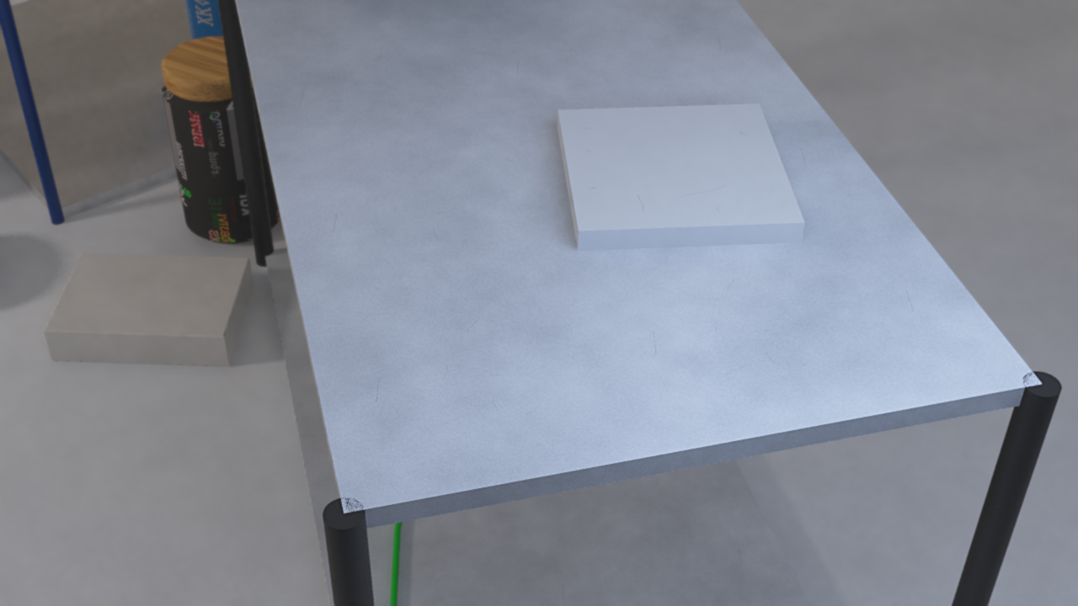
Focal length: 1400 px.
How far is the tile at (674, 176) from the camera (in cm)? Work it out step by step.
Actual span: about 8.8 cm
Edges: (566, 180), (785, 172)
Span in the image = sqrt((785 - 566)^2 + (180 - 172)^2) = 219 px
Distance from the camera = focal length * actual span / span in the image = 1400 * 8.8 / 219 = 56.3 cm
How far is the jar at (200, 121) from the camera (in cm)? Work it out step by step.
Actual span: about 13.7 cm
Edges: (189, 41), (218, 242)
Span in the image = sqrt((218 - 189)^2 + (242 - 41)^2) = 203 px
Distance from the camera = focal length * actual span / span in the image = 1400 * 13.7 / 203 = 94.5 cm
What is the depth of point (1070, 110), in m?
1.119
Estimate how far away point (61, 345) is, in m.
0.864
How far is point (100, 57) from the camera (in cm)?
114.6
